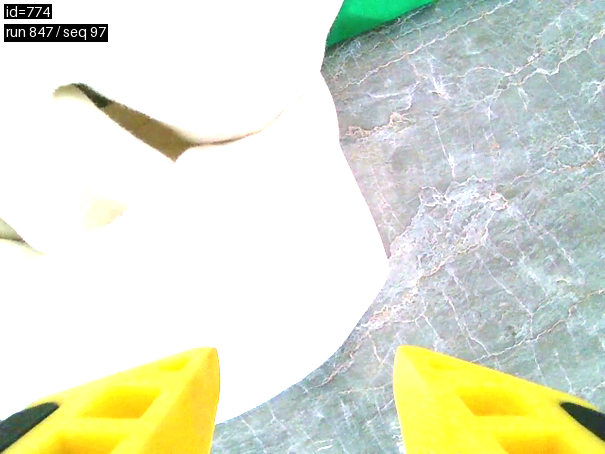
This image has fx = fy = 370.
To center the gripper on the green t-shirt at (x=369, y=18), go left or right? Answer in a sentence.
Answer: I'm going with right.
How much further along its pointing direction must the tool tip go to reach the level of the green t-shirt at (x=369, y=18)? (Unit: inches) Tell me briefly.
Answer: Approx. 5.3 inches.
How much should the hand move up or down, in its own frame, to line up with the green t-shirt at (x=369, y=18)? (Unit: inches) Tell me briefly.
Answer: 3.3 inches up in the wrist view.
